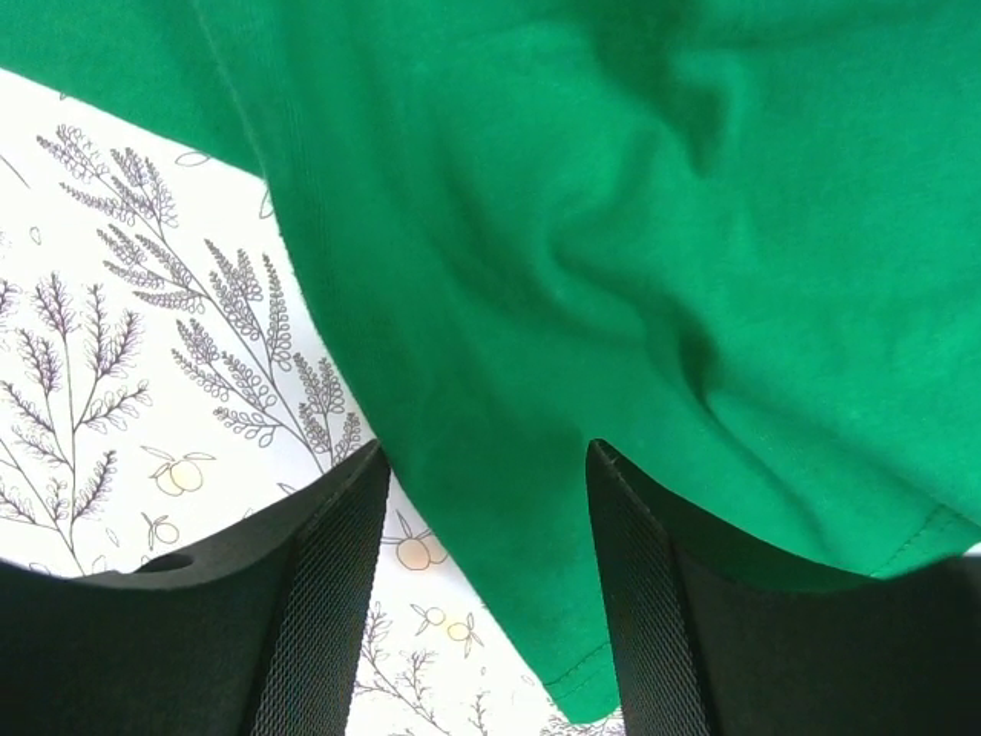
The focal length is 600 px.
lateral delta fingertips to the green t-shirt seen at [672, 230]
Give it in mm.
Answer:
Around 40 millimeters to the right.
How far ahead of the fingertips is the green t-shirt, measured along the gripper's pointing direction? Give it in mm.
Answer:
26 millimeters from the fingertips.
